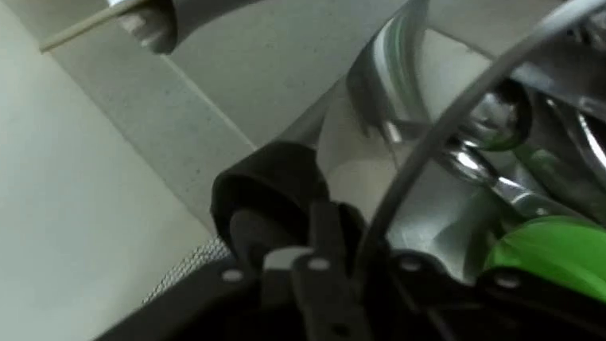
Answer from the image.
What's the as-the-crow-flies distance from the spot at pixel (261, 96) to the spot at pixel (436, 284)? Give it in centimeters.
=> 48.2 centimeters
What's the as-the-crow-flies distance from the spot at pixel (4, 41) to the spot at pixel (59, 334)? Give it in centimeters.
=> 38.4 centimeters
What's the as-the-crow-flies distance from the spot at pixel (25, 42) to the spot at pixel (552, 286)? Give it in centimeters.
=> 72.5 centimeters
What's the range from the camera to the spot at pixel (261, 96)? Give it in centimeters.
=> 59.2 centimeters
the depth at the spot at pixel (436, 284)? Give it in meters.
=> 0.125 meters
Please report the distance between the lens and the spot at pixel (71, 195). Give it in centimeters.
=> 61.0 centimeters
